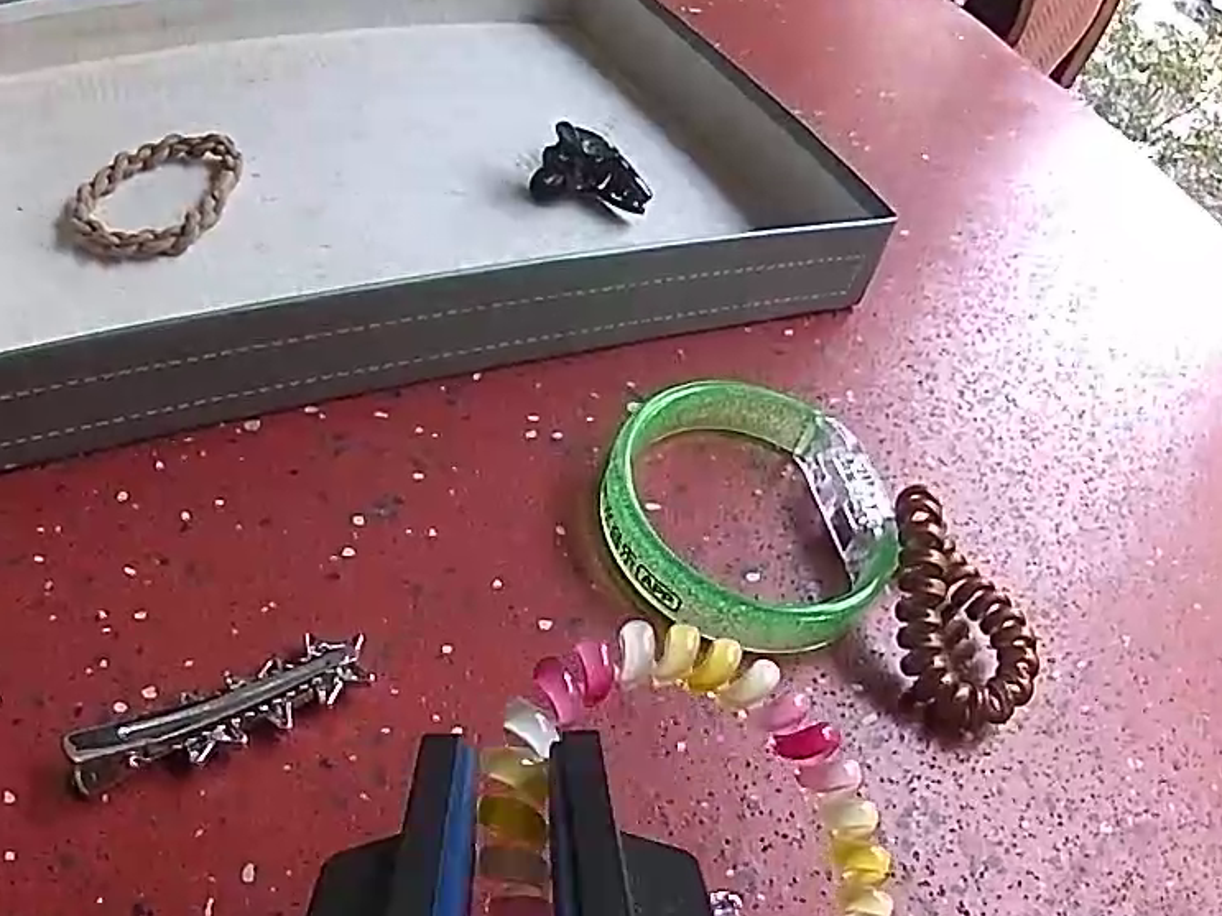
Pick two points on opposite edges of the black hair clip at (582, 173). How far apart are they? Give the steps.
Actual size ≈ 3.6 cm
Opposite edges: (542, 157), (648, 200)
Apparent size = √((648 - 542)² + (200 - 157)²) = 114 px
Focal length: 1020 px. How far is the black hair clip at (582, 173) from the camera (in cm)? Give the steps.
Depth = focal length · actual size / apparent size = 1020 · 3.6 / 114 = 32.2 cm
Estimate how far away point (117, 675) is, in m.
0.19
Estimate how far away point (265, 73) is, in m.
0.35
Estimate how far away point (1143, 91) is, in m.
3.30
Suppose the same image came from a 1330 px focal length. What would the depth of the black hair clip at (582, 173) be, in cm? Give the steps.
Depth = focal length · actual size / apparent size = 1330 · 3.6 / 114 = 42.0 cm
